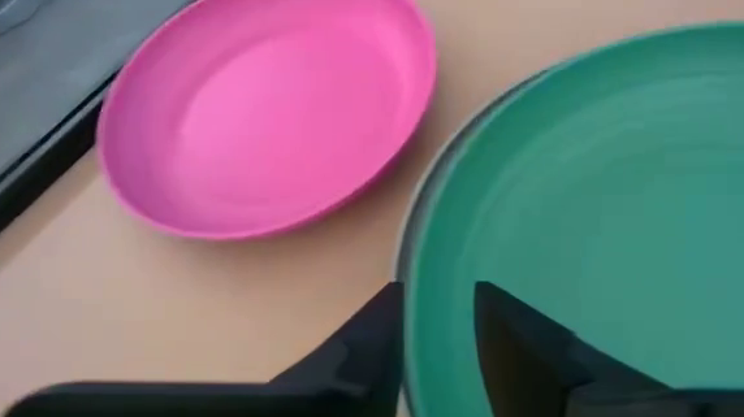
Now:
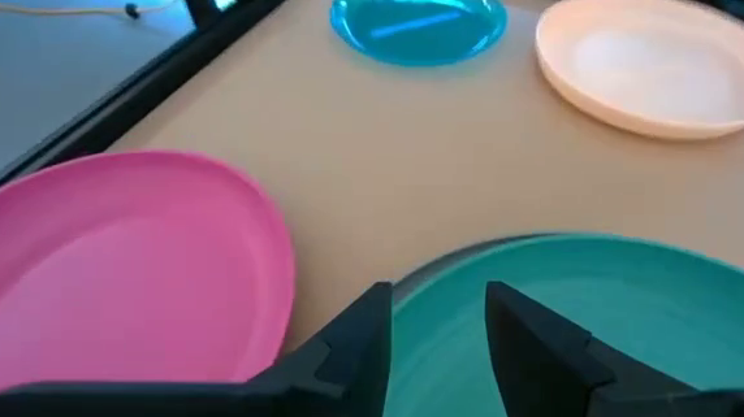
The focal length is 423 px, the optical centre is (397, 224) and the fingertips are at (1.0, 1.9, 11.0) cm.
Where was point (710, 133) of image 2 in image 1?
out of view
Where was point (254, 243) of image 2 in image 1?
[397, 58]
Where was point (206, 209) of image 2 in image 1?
[357, 25]
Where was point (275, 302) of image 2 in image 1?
[412, 106]
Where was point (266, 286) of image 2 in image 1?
[405, 96]
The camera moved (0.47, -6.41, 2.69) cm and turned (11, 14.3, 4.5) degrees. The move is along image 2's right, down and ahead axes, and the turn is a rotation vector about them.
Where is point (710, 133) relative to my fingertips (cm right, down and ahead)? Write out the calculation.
In image 1: out of view, so can't triangulate
Estimated depth ≈ 27.4 cm
Right of the camera ≈ 20.6 cm
Down from the camera ≈ -6.0 cm
Offset = (right, down, depth) − fingertips = (20.6, -6.0, 27.4) − (1.0, 1.9, 11.0) = (19.6, -7.9, 16.4) cm
Is that point where the fingertips would close? no
